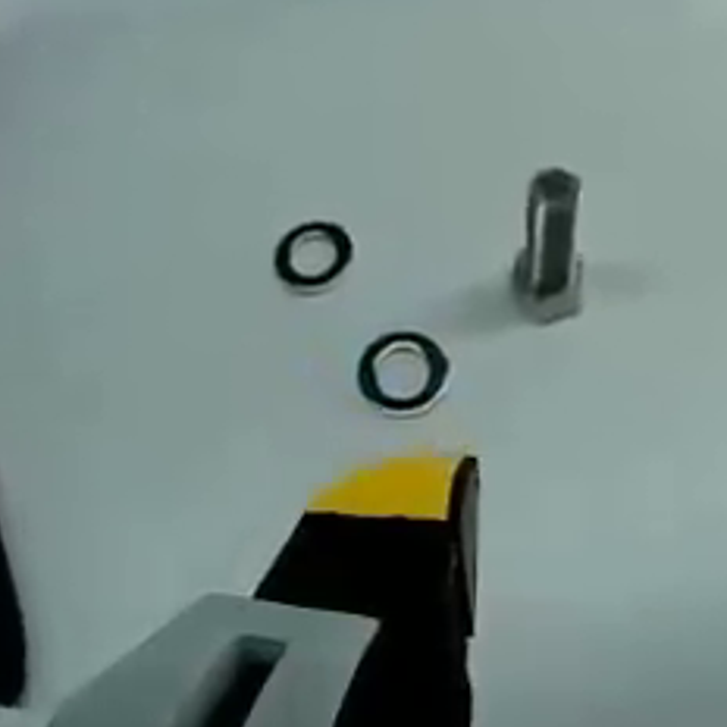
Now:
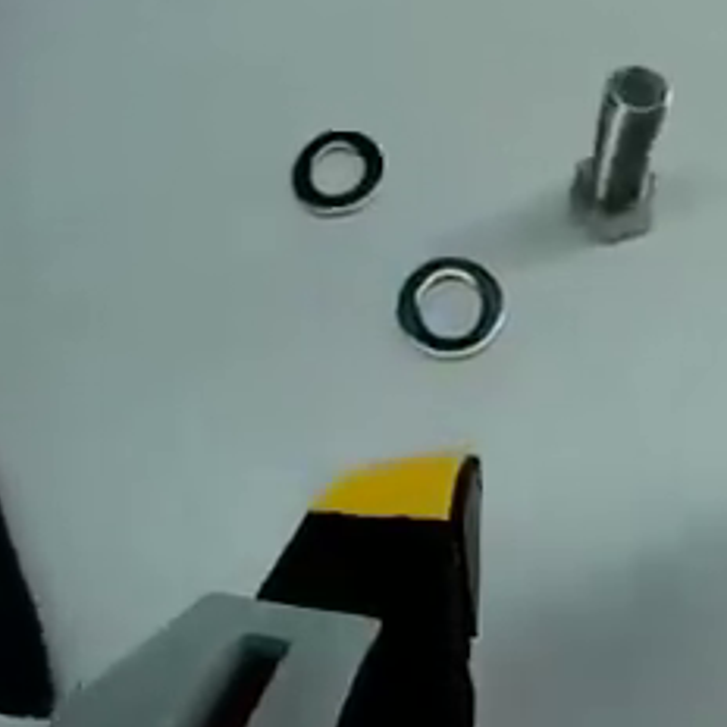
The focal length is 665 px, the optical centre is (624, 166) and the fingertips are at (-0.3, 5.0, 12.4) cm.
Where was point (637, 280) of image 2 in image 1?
[574, 355]
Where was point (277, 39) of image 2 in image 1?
[263, 137]
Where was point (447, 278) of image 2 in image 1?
[400, 350]
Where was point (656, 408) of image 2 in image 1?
[586, 466]
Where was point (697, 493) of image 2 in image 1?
[637, 547]
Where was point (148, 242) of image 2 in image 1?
[143, 310]
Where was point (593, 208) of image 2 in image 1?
[528, 292]
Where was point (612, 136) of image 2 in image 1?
[539, 229]
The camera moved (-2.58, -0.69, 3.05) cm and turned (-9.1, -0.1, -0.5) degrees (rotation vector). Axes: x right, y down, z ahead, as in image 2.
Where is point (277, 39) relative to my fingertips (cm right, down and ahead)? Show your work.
Match in image 1: (263, 137)
Lens distortion: too large to triangulate
Depth ≈ 26.7 cm
Right of the camera ≈ -15.7 cm
Down from the camera ≈ -5.7 cm
Offset = (right, down, depth) - fingertips = (-15.7, -5.7, 26.7) - (-0.3, 5.0, 12.4) = (-15.4, -10.7, 14.3) cm
If I closed now, would that point be between the fingertips? no
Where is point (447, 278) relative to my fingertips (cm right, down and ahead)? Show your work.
Match in image 1: (400, 350)
Lens distortion: too large to triangulate
Depth ≈ 22.0 cm
Right of the camera ≈ -6.1 cm
Down from the camera ≈ 3.9 cm
Offset = (right, down, depth) - fingertips = (-6.1, 3.9, 22.0) - (-0.3, 5.0, 12.4) = (-5.8, -1.1, 9.6) cm
If I closed now, would that point be between the fingertips? no
